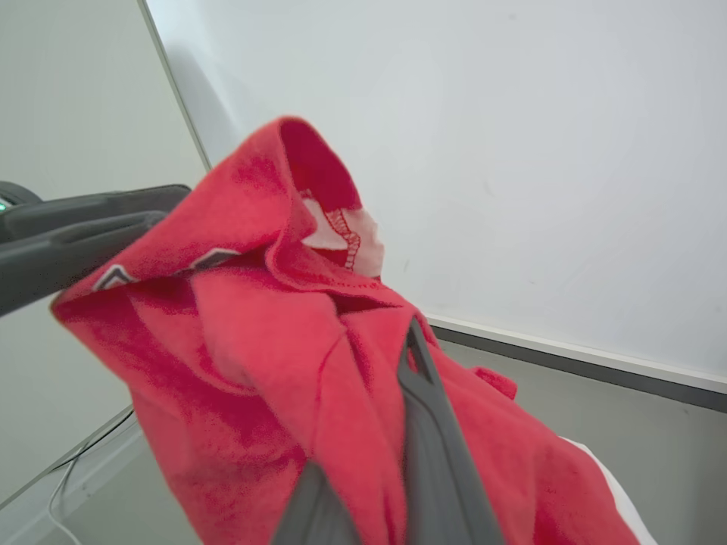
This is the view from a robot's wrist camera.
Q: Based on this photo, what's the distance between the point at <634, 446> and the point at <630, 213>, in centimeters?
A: 37.1 cm
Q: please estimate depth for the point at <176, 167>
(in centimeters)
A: 67.3 cm
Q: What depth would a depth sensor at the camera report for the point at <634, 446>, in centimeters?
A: 53.0 cm
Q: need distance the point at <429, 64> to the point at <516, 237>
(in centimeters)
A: 31.7 cm
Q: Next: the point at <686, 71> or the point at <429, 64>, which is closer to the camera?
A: the point at <686, 71>
